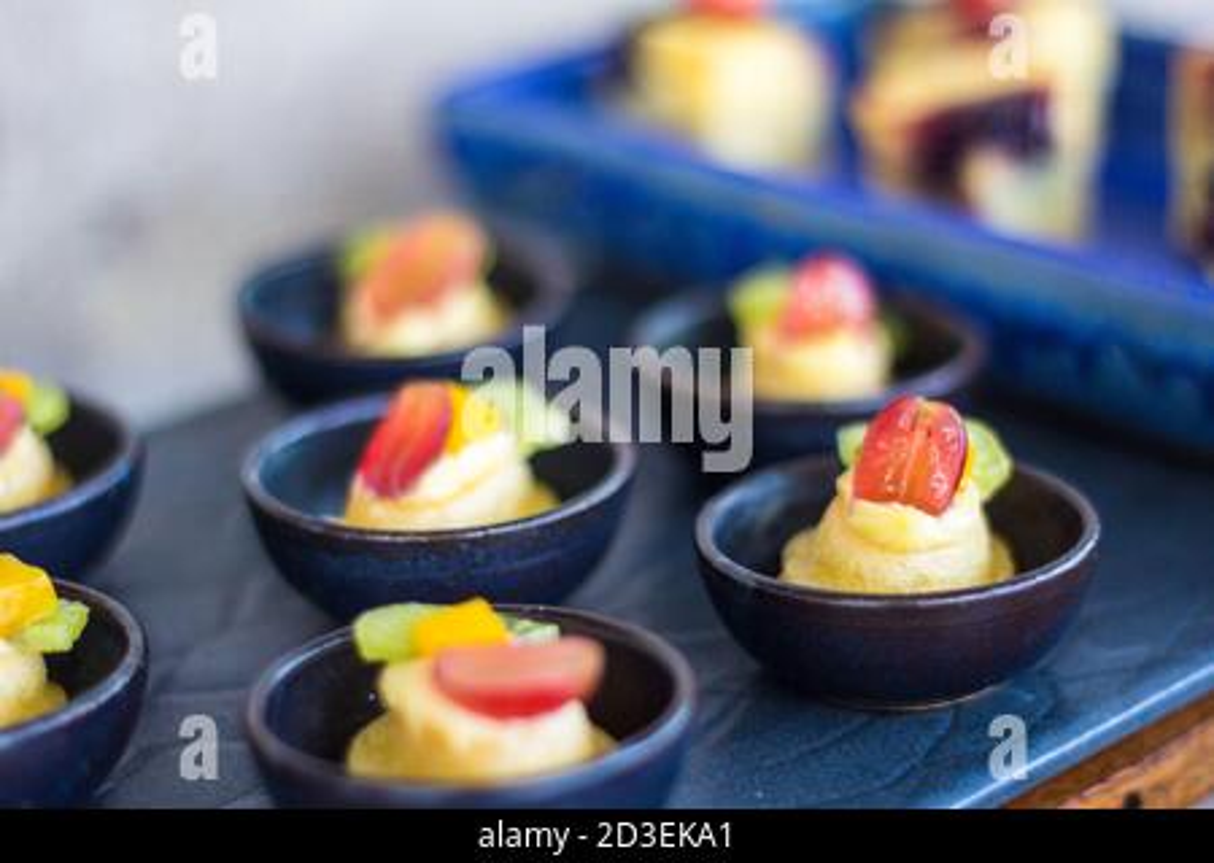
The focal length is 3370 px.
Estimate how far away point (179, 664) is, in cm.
68.4
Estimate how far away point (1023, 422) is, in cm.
79.0
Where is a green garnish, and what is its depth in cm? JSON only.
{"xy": [403, 618], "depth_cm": 60.9}
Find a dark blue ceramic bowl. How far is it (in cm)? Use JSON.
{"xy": [349, 699], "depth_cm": 61.6}
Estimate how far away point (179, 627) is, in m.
0.702
